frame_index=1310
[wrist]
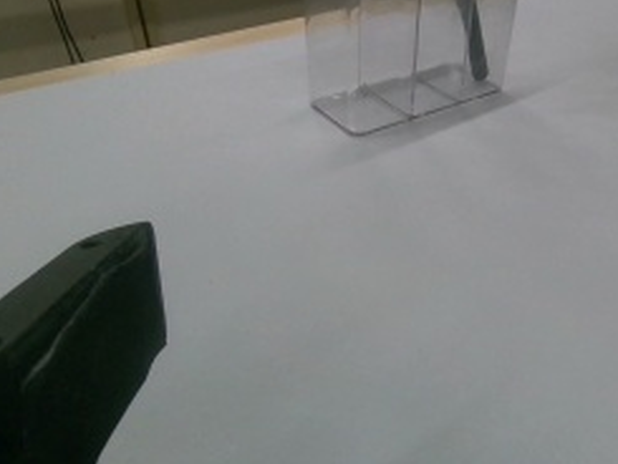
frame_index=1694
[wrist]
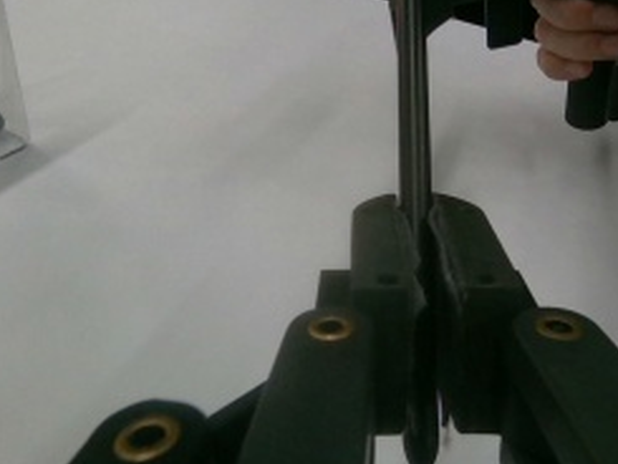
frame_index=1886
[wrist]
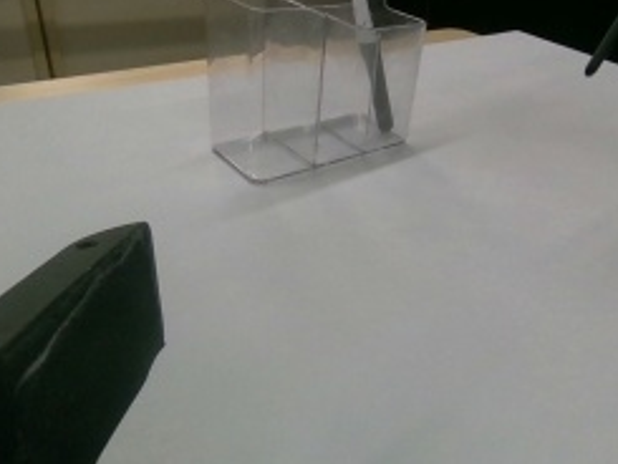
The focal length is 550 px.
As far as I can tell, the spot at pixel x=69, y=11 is 53.9 inches from the camera.
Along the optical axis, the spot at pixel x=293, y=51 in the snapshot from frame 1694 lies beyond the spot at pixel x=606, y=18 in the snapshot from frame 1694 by 7.2 inches.
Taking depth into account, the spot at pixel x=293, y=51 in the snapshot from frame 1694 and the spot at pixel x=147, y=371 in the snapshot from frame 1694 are 11.4 inches apart.
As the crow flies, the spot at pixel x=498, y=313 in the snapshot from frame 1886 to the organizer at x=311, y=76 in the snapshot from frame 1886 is 6.4 inches.
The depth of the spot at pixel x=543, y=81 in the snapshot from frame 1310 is 14.9 inches.
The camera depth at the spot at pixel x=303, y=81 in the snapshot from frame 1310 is 15.5 inches.
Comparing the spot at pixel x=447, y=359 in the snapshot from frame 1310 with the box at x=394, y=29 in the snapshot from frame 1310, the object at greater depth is the box at x=394, y=29 in the snapshot from frame 1310.
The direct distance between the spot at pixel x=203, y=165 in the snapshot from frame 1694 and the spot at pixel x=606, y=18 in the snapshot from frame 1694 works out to 8.0 inches.
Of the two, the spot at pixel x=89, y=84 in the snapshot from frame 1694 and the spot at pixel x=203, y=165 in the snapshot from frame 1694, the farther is the spot at pixel x=89, y=84 in the snapshot from frame 1694.
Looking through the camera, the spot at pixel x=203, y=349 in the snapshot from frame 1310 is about 8.3 inches away.
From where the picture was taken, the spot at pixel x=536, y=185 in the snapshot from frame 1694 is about 12.1 inches away.
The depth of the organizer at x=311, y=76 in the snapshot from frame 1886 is 12.0 inches.
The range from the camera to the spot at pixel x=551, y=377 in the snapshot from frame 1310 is 7.4 inches.
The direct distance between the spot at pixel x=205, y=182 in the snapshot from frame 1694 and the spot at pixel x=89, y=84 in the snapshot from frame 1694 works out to 4.6 inches.
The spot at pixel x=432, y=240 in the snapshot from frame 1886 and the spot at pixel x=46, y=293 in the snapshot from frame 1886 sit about 9.4 inches from each other.
